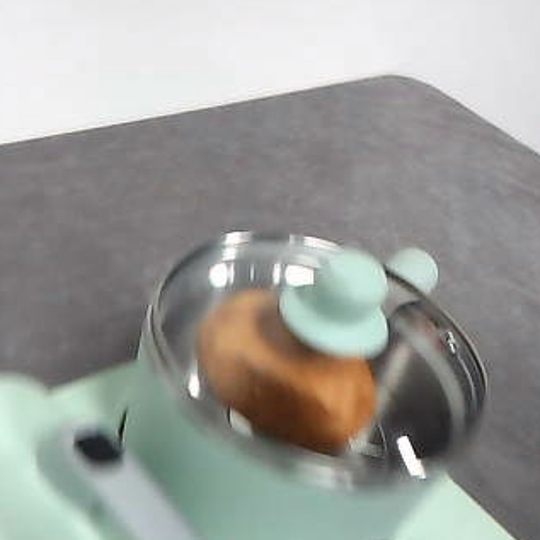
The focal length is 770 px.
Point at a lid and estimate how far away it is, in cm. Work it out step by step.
Location: (273, 300)
Edges: (150, 342), (484, 380)
Size in pixels = √((484 - 150)² + (380 - 342)²) = 336 px
Real size ≈ 15.7 cm
Depth = focal length · real size / size in pixels = 770 · 15.7 / 336 = 36.0 cm
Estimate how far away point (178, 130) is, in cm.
75.7
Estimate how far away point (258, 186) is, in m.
0.72
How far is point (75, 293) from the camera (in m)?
0.56
